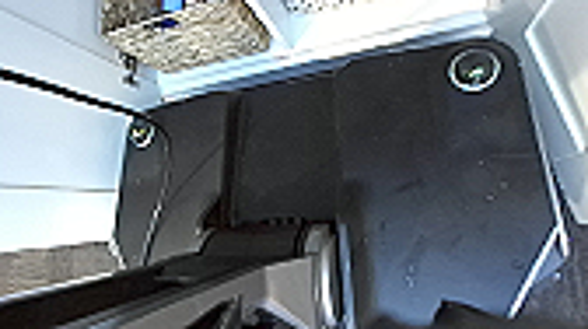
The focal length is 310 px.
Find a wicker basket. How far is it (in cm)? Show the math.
Position in the image: (204, 33)
Endpoints: (106, 36), (267, 36)
Span in the image = 267 - 106 = 161 px
Real span: about 32.9 cm
Distance = focal length * real span / span in the image = 310 * 32.9 / 161 = 63.3 cm
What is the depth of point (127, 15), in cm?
67.3
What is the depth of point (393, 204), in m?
0.38
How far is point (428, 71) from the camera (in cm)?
40.3
